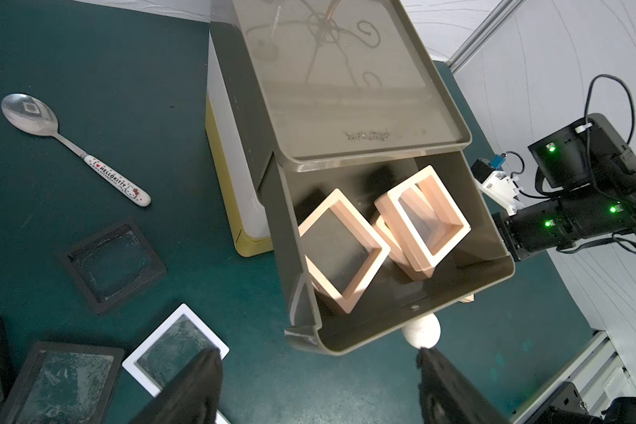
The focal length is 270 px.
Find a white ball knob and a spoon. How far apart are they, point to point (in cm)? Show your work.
White ball knob: at (423, 330), depth: about 19.6 cm
Spoon: at (28, 112), depth: about 28.6 cm
Gap in the image plane: about 43.2 cm
Depth gap = 28.6 - 19.6 = 9.0 cm
Total distance = sqrt(gap in the image plane^2 + depth gap^2) = sqrt(43.2^2 + 9.0^2) = 44.1 cm
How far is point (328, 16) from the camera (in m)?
0.232
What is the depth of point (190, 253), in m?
0.314
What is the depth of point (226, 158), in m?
0.294
